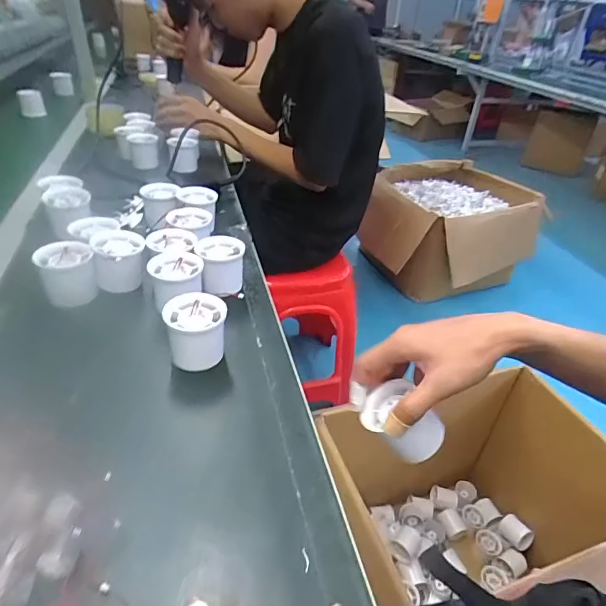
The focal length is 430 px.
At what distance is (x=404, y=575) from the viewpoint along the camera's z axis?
0.917m

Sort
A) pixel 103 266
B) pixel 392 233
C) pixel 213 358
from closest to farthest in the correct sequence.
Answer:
pixel 213 358 < pixel 103 266 < pixel 392 233

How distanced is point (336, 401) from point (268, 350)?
0.855m

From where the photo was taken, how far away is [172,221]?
1.812ft

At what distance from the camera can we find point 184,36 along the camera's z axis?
0.930 meters

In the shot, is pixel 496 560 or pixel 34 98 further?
pixel 34 98

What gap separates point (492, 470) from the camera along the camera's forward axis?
1.055 metres

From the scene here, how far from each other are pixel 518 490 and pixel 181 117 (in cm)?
113.6

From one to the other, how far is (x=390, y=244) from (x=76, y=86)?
1.209m

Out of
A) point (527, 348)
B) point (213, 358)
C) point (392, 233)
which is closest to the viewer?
point (527, 348)

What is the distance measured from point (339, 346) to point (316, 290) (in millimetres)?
206

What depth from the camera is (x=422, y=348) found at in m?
0.348

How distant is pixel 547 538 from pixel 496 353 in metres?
0.854

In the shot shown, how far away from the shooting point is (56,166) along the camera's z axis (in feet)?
2.813

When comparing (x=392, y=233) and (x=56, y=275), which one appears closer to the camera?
(x=56, y=275)

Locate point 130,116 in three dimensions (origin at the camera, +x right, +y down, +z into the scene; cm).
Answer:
(-36.7, -39.6, 90.8)

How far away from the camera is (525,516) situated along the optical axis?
97.6 centimetres

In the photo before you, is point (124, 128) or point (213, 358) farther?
point (124, 128)

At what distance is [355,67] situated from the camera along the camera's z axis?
862 millimetres

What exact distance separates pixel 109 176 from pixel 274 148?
13.06 inches

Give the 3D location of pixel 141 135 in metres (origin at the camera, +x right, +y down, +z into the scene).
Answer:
(-0.319, -0.332, 0.845)

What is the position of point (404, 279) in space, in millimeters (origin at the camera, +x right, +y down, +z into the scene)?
(445, -104, 1873)

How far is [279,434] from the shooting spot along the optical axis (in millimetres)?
357
